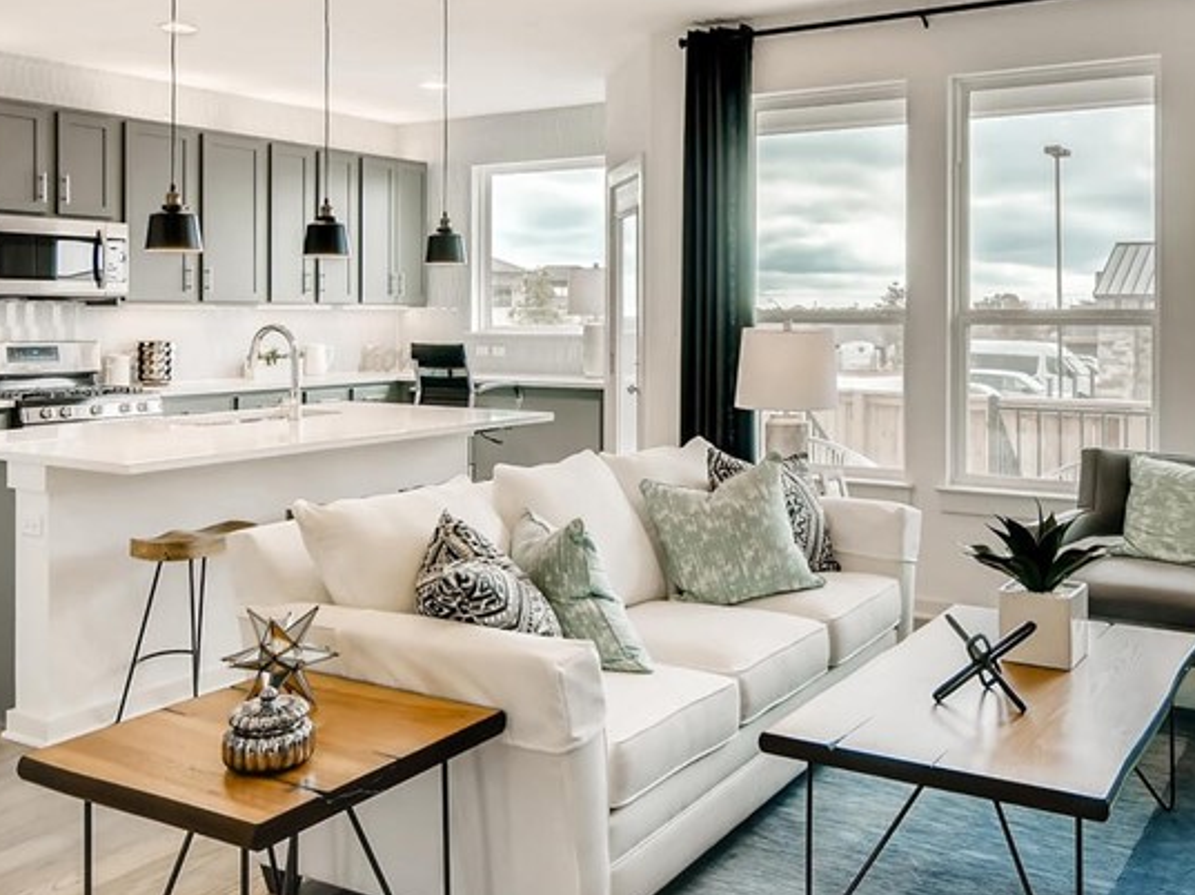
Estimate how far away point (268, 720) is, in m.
2.10
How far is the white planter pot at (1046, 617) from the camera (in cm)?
298.2
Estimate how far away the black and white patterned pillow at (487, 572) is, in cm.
268.6
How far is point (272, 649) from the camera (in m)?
2.24
